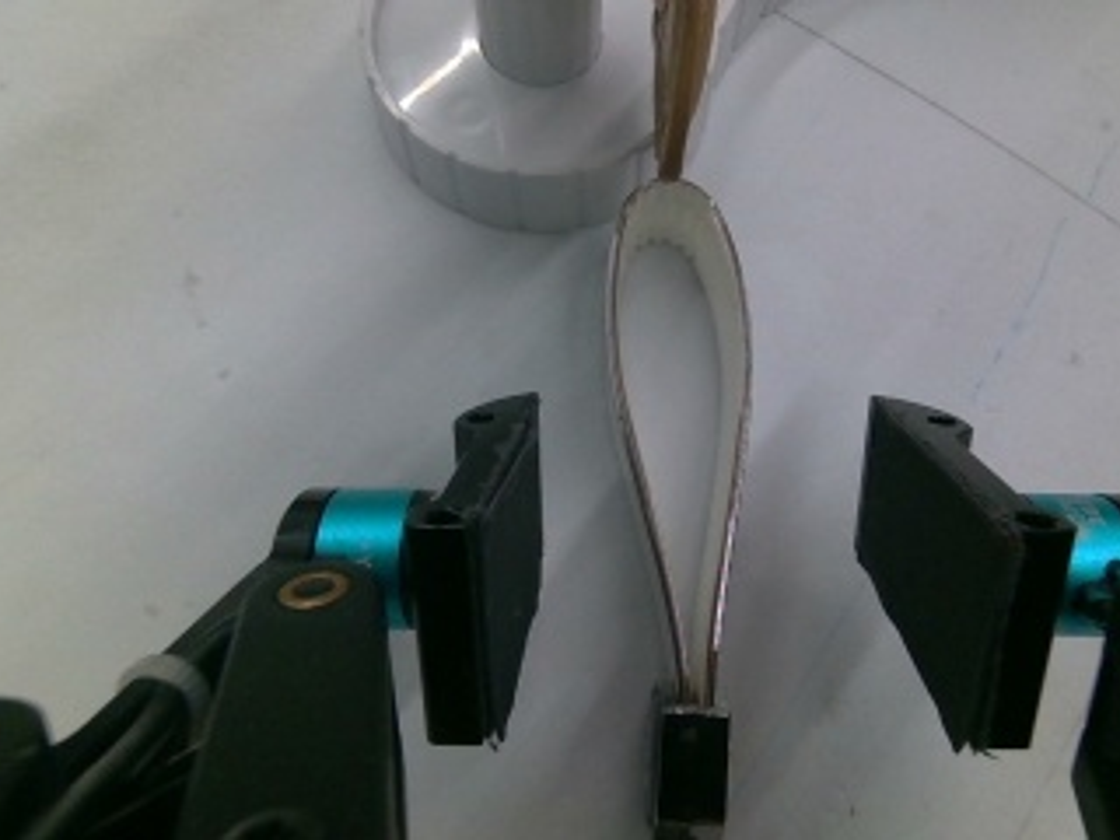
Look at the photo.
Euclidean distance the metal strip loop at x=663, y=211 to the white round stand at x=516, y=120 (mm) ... 27
